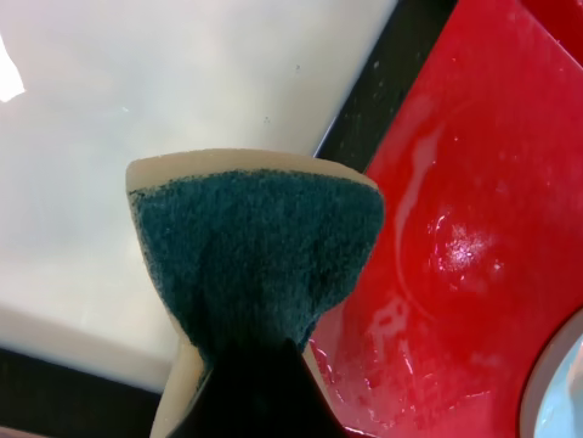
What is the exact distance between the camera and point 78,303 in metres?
0.179

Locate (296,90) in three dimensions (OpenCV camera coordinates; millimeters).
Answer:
(2, -63, 194)

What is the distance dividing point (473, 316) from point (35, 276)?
26.3cm

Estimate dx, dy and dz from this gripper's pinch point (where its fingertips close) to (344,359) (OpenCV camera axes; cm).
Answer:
(4.0, 5.2, 15.0)

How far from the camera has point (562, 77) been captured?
10.01 inches

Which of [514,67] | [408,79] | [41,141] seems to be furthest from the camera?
[514,67]

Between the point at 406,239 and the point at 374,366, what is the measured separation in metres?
0.085

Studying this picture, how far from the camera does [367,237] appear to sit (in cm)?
9.5

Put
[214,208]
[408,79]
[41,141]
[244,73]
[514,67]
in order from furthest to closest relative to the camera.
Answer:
[514,67], [408,79], [244,73], [41,141], [214,208]

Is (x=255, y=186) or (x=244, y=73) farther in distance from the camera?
(x=244, y=73)

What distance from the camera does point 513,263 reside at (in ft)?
0.905

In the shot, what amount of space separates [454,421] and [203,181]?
294mm

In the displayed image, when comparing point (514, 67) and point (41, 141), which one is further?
point (514, 67)

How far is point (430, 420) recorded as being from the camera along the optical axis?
0.925ft

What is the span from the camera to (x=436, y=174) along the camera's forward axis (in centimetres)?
23.7

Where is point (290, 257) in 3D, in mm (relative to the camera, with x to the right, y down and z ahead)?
(0, 8, 87)

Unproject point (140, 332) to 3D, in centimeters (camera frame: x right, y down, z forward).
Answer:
(-7.6, 5.7, 19.3)

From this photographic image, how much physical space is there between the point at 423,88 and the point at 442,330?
15.5 centimetres

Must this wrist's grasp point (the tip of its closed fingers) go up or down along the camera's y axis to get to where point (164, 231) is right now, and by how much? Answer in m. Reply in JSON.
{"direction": "up", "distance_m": 0.031}

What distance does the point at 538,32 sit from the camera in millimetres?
240

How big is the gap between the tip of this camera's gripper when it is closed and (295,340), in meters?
0.013

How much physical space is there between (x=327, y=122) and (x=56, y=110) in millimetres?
125

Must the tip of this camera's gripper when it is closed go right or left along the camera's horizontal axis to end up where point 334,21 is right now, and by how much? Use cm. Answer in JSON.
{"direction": "right", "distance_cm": 2.9}

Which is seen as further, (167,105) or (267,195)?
(167,105)

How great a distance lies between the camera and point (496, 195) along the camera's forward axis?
257mm

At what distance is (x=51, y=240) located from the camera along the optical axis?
169 millimetres

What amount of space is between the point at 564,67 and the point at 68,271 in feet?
1.001
